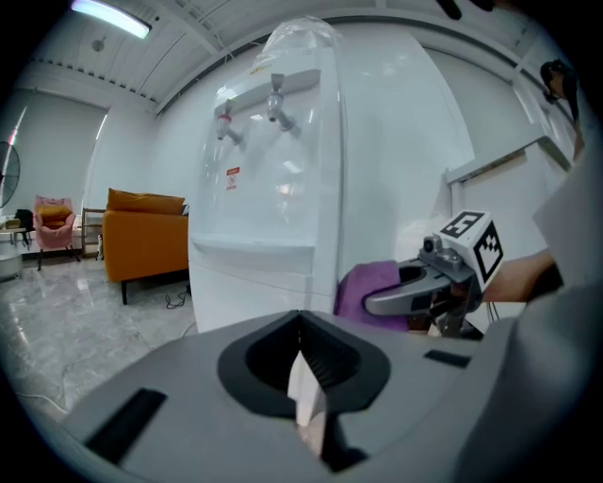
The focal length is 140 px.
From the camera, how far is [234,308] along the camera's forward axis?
0.22m

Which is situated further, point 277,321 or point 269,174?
point 269,174

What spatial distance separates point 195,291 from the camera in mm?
259

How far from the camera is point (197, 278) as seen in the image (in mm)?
252

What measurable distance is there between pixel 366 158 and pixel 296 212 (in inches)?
24.96

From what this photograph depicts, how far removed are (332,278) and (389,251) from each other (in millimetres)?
573

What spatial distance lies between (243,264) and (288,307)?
0.09m

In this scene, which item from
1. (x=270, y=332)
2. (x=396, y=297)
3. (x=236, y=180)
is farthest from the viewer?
(x=236, y=180)

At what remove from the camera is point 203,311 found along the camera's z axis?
0.26 metres

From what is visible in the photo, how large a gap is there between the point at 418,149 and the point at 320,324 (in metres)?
0.88

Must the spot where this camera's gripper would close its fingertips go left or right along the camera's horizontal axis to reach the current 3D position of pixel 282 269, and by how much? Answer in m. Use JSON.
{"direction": "left", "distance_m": 0.032}

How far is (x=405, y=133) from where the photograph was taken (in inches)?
20.49

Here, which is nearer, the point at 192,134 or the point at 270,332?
the point at 270,332

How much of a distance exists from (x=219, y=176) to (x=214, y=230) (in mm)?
113

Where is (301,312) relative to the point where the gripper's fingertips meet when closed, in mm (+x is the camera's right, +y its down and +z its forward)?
(-7, 0, -10)

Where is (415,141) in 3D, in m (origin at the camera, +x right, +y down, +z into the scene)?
(0.576, -0.505, 0.510)

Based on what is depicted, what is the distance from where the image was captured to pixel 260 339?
0.215ft

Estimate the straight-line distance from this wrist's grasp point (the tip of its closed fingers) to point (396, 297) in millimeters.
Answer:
100

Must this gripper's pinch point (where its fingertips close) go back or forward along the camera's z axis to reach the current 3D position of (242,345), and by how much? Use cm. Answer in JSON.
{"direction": "back", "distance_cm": 5.2}

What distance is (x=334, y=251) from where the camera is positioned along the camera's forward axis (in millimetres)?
159

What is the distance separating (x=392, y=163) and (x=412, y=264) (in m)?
0.63

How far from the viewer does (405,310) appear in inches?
5.10

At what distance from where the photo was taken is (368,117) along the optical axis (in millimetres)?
572

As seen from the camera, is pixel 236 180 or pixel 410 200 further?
pixel 410 200

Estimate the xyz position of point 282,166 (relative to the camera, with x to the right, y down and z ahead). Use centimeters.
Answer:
(-3.0, -12.0, 20.8)

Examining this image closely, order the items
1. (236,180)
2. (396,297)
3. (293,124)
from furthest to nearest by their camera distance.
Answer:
1. (236,180)
2. (293,124)
3. (396,297)

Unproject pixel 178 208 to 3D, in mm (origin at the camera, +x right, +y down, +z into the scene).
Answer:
(-928, -251, 866)
